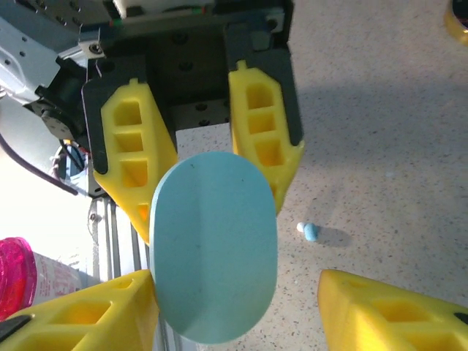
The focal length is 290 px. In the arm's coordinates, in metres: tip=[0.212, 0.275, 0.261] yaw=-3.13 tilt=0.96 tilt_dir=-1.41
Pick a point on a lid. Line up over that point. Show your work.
Lid: at (213, 245)
Spot straight below the gripper: (239, 284)
Gap right in the picture: about -0.006 m
Gap up in the picture: about 0.010 m
Picture right, in the arm's axes = (cos(yaw), sin(yaw)) = (cos(-3.13), sin(-3.13)) = (-1.000, -0.012)
Picture up, in the arm's axes = (-sin(yaw), cos(yaw)) = (0.012, -1.000)
Move = gap right * picture right + gap up * picture up = -0.006 * (-1.000, -0.012) + 0.010 * (0.012, -1.000) = (0.006, -0.010) m
Goal = tip + move = (0.212, 0.275) + (0.006, -0.010) = (0.218, 0.265) m
Length of the move = sqrt(0.006^2 + (-0.010)^2) = 0.012 m
Lined up already (within 0.02 m)? 0.012 < 0.02, so yes
